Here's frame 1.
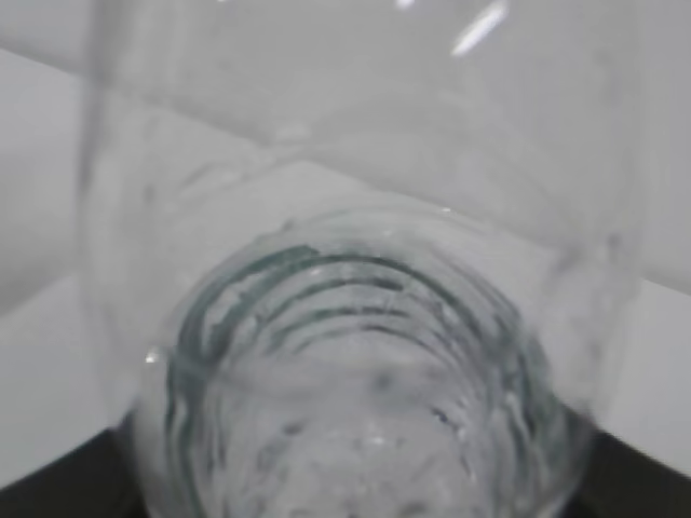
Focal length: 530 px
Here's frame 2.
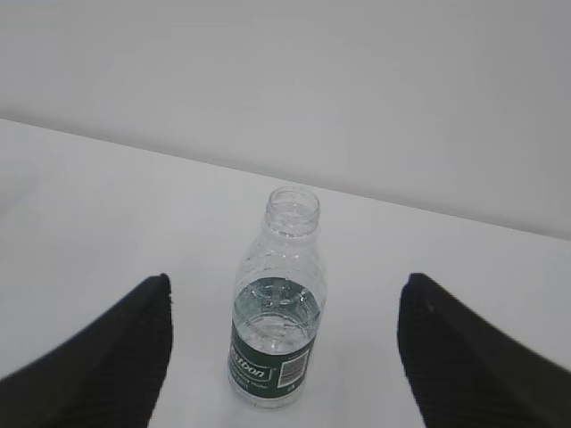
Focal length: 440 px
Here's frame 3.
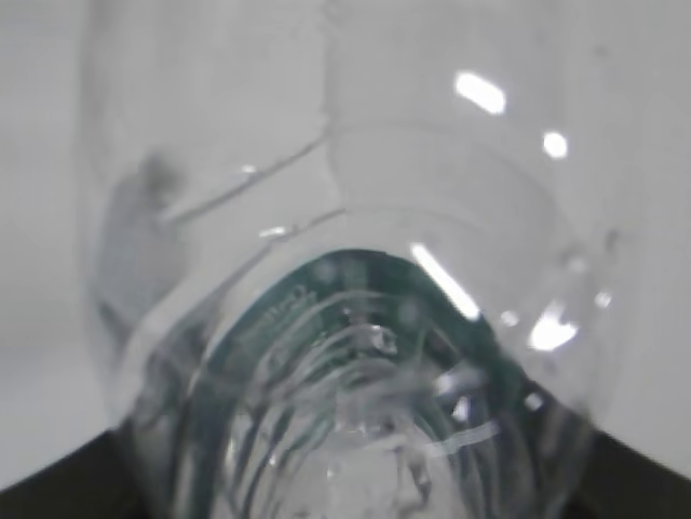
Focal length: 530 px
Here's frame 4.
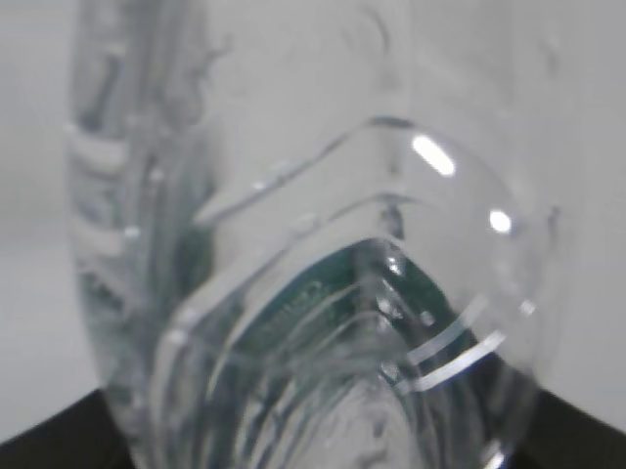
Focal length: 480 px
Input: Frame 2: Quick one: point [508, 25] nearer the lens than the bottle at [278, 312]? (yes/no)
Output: no
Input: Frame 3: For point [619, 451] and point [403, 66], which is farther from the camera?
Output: That would be point [403, 66].
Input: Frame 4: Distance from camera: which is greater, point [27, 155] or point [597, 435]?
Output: Point [27, 155] lies farther out.
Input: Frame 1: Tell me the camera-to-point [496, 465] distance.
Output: Close to 9.0 cm.
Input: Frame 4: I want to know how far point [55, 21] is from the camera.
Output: 26.6 cm.
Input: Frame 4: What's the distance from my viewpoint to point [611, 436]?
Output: Roughly 6.5 cm.
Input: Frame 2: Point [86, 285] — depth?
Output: It's 39.9 cm away.
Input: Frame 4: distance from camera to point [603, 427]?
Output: It's 6.7 cm away.
